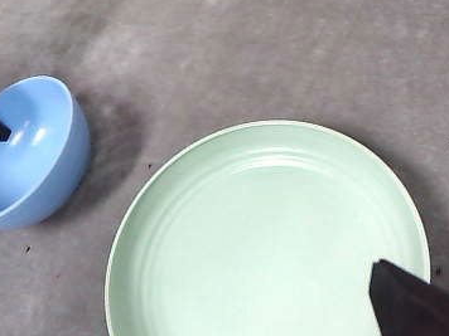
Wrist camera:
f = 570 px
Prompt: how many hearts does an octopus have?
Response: an octopus has three hearts.

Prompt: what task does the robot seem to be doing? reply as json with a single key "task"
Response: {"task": "moving the bowl, perhaps onto the plate"}

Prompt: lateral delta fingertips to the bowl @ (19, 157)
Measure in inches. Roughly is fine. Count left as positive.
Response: +5

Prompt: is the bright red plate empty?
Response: it's empty, but pale green, not red

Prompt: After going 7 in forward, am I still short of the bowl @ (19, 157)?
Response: yes

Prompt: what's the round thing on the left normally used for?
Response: holding food like soup or cereal

